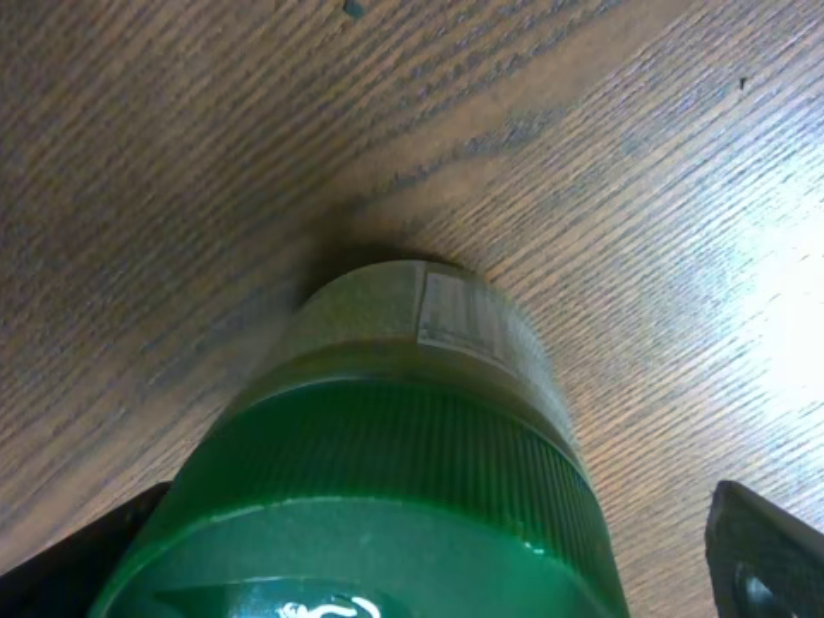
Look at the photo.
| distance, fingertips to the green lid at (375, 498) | 3.9 cm |
